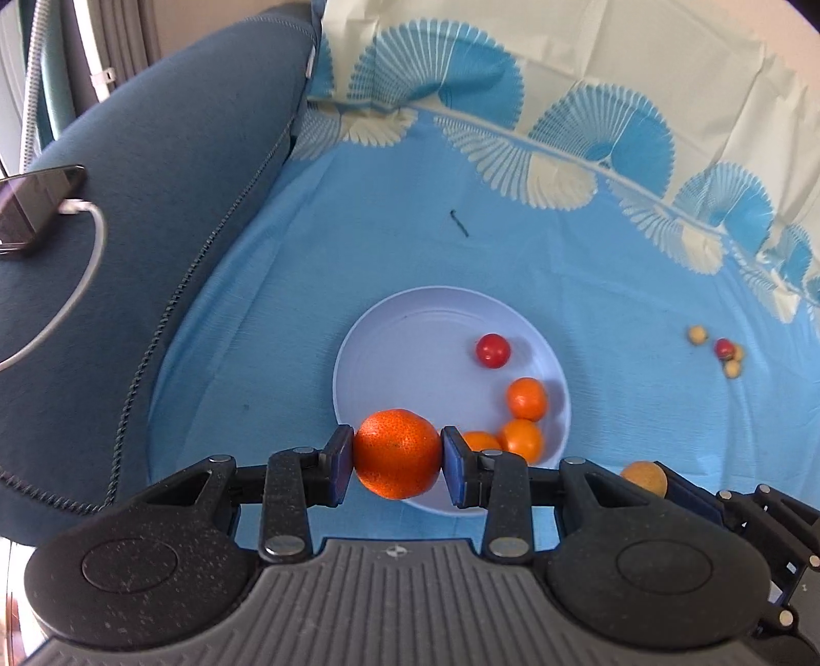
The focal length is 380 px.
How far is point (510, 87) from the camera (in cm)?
44.7
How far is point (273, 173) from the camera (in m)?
0.408
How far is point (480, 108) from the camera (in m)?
0.483
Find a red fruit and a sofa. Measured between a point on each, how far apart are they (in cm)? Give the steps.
Red fruit: at (493, 350), depth ≈ 31.2 cm
Sofa: at (358, 215), depth ≈ 39.4 cm
Gap across the image ≈ 18.8 cm
Depth gap = 39.4 − 31.2 = 8.2 cm
Straight-line distance = √(gap across the image² + depth gap²) = √(18.8² + 8.2²) = 20.5 cm
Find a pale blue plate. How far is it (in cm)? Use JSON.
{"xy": [389, 328], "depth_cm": 31.9}
